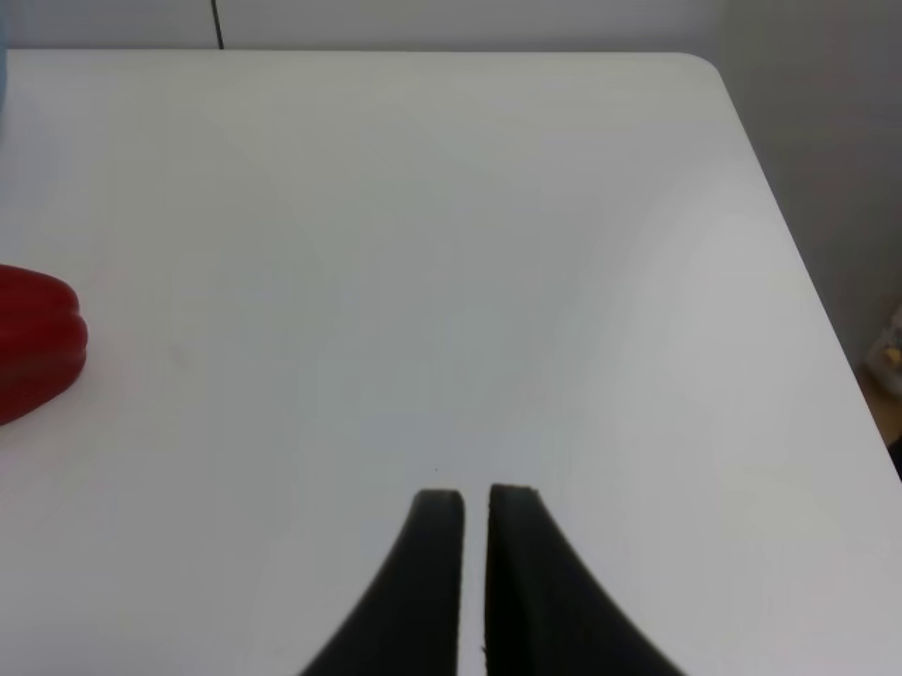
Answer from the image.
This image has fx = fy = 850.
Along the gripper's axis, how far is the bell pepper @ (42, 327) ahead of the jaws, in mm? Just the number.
306
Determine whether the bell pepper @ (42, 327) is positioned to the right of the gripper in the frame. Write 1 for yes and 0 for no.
0
